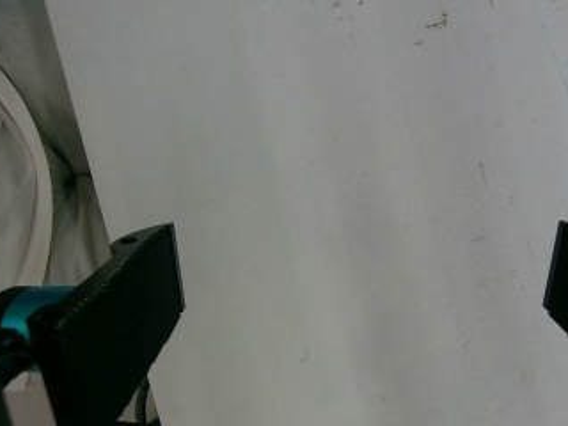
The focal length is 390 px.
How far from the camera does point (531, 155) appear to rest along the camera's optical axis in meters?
0.219

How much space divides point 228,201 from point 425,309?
0.138 meters

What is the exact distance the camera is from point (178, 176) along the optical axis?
0.828 feet

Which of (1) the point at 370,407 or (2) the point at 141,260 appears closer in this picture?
(2) the point at 141,260

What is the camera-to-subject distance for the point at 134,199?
25.6 cm

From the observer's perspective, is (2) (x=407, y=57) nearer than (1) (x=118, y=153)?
Yes

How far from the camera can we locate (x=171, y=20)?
258 mm

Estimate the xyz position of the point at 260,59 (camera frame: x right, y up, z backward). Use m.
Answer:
(-0.015, 0.098, -0.247)

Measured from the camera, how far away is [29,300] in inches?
2.96

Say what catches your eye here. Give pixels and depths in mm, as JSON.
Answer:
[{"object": "white table cover", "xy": [343, 134], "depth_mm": 237}]

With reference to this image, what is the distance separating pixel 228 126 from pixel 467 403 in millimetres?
223

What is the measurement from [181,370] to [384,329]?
128 mm

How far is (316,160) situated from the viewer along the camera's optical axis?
23.9 cm

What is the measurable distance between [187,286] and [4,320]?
0.180 m

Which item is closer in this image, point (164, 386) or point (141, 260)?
point (141, 260)

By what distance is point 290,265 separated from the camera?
239 mm

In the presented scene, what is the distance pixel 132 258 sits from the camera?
81 mm

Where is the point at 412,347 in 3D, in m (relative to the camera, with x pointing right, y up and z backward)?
(0.077, -0.081, -0.225)
